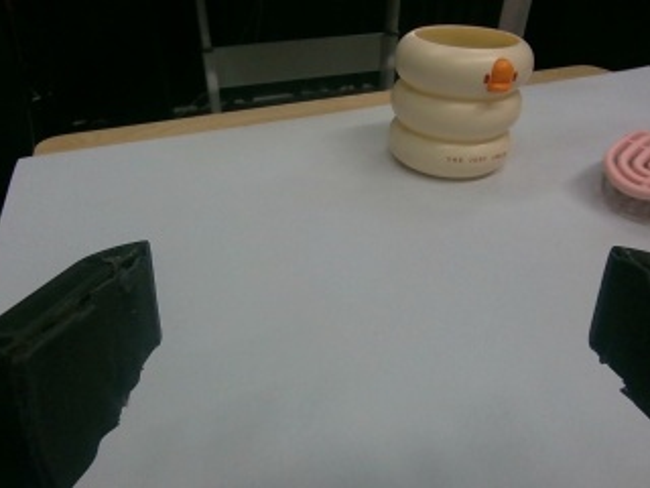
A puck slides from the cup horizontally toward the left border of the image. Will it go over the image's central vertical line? Yes.
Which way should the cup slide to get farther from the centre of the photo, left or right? Right.
